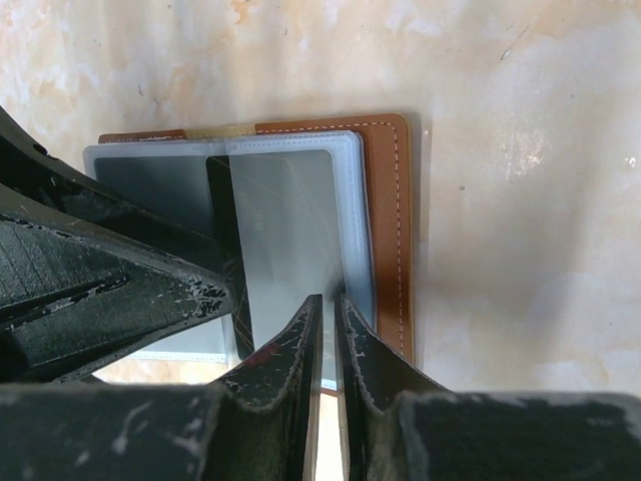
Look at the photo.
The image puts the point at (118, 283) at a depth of 136 mm.
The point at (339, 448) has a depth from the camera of 177 mm.
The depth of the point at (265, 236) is 159 mm.
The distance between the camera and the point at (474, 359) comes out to 135 mm.
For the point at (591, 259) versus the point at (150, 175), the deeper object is the point at (150, 175).
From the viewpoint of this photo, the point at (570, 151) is 108 mm away.
